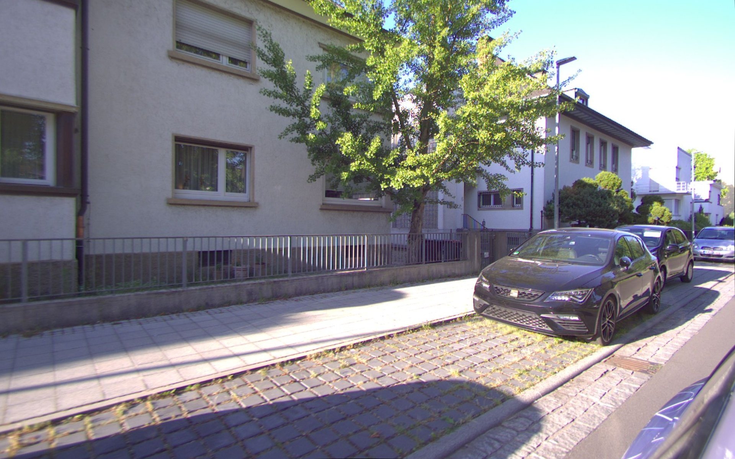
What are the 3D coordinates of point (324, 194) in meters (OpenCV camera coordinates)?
(-1.34, -1.05, 13.41)

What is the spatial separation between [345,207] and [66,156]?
6.66 m

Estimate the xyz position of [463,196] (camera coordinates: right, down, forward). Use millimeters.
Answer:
(5854, -1612, 21996)

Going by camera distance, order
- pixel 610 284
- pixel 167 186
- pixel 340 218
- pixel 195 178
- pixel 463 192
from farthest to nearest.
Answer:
pixel 463 192 > pixel 340 218 > pixel 195 178 > pixel 167 186 > pixel 610 284

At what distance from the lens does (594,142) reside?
24.5m

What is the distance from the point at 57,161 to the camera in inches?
257

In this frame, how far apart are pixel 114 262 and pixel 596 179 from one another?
21.2 m

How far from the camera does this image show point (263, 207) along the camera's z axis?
973 cm

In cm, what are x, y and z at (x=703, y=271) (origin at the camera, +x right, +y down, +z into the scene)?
(1067, 140, 1192)

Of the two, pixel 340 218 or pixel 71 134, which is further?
pixel 340 218

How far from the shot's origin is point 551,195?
20.4m

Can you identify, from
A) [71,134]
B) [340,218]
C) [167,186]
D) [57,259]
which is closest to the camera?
[57,259]

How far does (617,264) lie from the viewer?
528 centimetres

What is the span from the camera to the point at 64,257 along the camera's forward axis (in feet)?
21.3

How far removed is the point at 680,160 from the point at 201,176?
48.3 m

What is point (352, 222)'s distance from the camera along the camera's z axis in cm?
1164

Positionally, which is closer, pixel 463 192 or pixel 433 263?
pixel 433 263

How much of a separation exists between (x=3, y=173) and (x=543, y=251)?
9.31 m

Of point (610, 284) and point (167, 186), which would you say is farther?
point (167, 186)

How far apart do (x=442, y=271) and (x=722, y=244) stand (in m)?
14.4

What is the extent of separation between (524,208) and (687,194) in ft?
112

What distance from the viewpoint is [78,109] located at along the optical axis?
6546 millimetres

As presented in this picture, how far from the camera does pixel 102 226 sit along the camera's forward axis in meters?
7.51
